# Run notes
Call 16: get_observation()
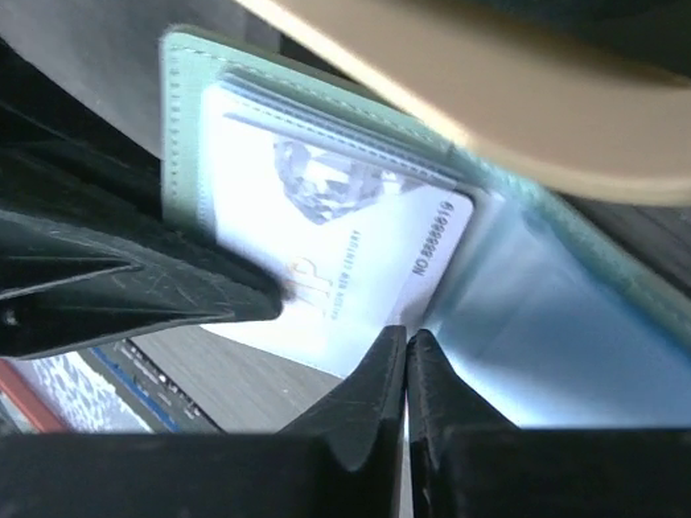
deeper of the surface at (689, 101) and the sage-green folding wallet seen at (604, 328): the sage-green folding wallet seen at (604, 328)
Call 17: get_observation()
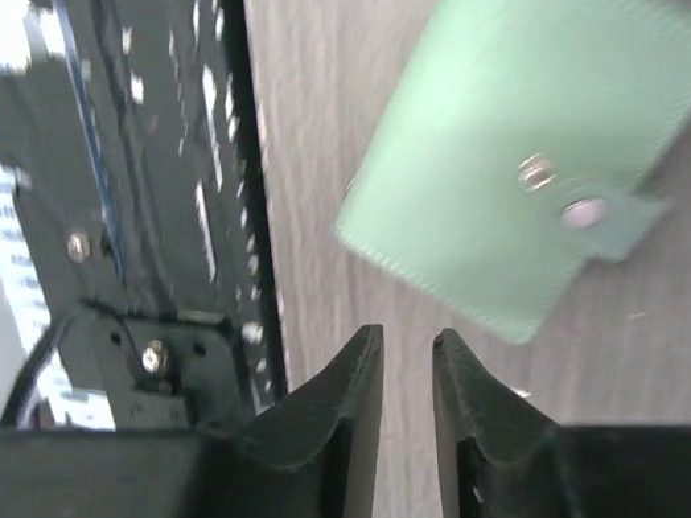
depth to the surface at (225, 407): 25.6 centimeters
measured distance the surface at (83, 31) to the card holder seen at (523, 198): 16.4 centimeters
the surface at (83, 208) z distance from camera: 24.2 centimeters
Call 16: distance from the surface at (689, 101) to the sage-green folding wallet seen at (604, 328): 6.2 centimeters
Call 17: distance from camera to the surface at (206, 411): 26.1 centimeters
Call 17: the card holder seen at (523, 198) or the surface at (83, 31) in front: the card holder seen at (523, 198)
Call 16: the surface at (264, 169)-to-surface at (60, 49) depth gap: 9.1 centimeters
